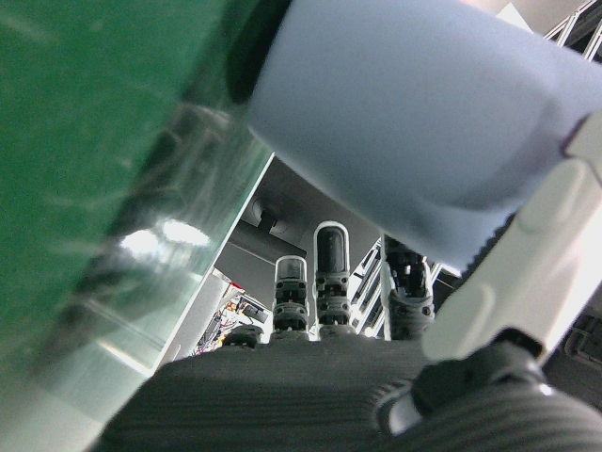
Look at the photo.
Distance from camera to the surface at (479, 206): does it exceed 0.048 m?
Yes.
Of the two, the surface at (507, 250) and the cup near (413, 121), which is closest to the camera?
The surface at (507, 250), it seems.
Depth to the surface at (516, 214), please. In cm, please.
About 7.9 cm.
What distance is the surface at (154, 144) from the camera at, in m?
About 0.079 m.
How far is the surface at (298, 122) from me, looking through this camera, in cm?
The depth is 10.6 cm.
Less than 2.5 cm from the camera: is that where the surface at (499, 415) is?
No.
